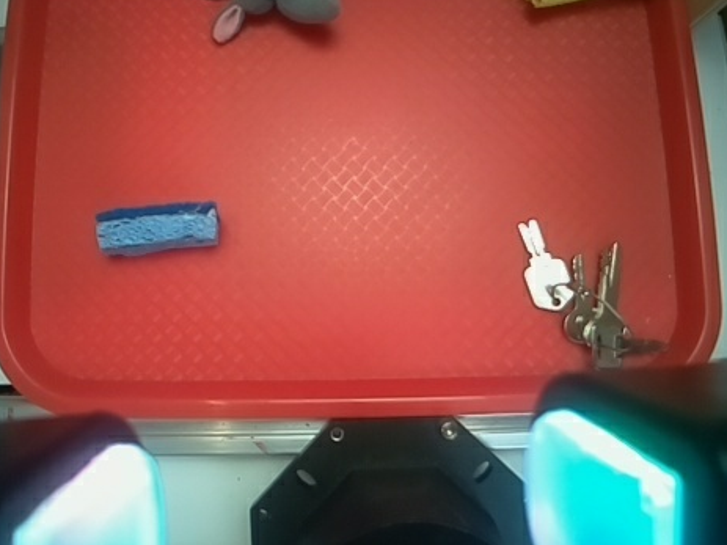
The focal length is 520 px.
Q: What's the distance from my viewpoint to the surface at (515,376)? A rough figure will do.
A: 30 centimeters.
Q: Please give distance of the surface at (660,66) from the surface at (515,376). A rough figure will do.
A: 21 centimeters.
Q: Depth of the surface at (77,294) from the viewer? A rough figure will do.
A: 29 centimeters.
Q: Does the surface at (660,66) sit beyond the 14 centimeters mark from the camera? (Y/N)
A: Y.
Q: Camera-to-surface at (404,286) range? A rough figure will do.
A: 30 centimeters.
